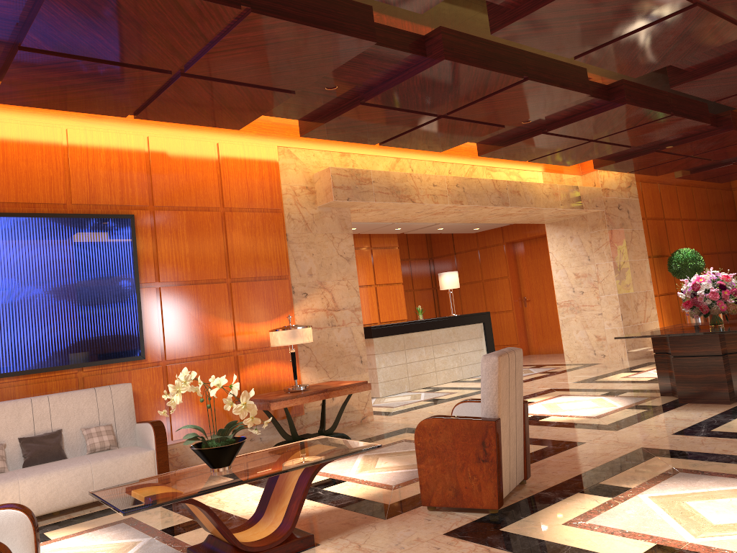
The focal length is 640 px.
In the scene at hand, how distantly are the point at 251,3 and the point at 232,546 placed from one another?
3254mm

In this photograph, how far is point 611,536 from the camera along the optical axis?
333 centimetres

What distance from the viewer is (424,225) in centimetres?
1240

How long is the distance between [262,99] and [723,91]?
16.5 ft

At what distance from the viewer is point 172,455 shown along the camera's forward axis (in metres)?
6.41

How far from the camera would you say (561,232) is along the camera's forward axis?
12.4 metres

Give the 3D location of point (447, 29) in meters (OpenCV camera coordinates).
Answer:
(0.65, -1.83, 5.26)

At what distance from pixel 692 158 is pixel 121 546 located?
33.0 ft

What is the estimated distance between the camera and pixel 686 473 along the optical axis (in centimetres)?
428

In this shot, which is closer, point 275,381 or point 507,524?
point 507,524

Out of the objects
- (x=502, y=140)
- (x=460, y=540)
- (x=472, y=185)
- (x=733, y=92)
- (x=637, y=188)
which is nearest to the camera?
(x=460, y=540)

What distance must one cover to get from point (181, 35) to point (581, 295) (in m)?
9.70

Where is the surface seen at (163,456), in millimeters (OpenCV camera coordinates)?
(-1787, 1790, 5565)

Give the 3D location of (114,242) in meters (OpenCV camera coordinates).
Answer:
(-2.50, -0.09, 6.27)

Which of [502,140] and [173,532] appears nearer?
[173,532]

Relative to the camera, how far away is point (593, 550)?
318 cm

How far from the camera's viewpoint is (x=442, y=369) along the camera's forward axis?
1117cm

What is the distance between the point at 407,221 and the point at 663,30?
5492 millimetres

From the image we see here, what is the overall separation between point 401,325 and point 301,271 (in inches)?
132

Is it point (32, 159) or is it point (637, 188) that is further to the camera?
point (637, 188)

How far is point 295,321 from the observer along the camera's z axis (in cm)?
756

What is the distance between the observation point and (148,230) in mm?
6563

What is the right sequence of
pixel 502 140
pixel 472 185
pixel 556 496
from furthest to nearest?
pixel 472 185, pixel 502 140, pixel 556 496
